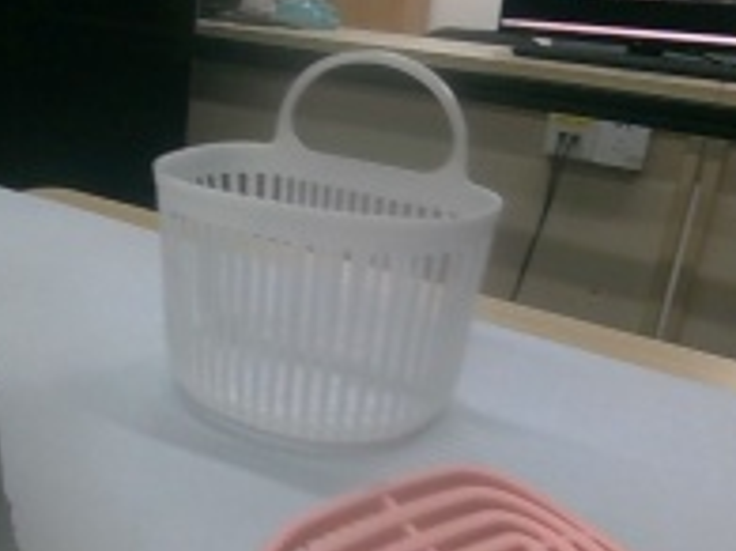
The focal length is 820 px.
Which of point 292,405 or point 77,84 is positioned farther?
point 77,84

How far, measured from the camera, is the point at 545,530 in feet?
0.731

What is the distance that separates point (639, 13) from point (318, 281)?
1647mm

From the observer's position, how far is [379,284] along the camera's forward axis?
29.0 cm

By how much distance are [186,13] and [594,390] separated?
1186 millimetres

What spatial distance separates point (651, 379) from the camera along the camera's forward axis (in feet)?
1.324

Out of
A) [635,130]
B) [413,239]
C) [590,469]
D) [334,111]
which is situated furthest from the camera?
[334,111]

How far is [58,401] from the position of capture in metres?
0.326

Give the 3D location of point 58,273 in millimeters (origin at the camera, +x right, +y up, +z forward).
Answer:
(-177, 1, 461)

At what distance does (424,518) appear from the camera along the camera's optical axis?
219mm

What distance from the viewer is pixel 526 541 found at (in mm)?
216

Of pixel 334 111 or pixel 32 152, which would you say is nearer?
pixel 32 152

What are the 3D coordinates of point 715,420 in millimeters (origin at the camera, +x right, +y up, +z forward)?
(152, -64, 364)

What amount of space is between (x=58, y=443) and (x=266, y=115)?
5.018 feet

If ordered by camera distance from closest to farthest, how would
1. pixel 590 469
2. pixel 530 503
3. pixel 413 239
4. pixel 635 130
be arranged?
pixel 530 503
pixel 413 239
pixel 590 469
pixel 635 130

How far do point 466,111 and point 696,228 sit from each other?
459 mm

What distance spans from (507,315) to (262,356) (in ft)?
0.898

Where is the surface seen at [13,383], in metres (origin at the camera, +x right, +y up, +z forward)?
(-0.150, -0.045, 0.336)

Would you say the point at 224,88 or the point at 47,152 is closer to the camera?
the point at 47,152

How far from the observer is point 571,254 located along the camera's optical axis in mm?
1554

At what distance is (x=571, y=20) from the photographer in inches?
71.35

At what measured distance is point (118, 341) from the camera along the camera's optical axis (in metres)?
0.385

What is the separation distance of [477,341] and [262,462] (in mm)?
166
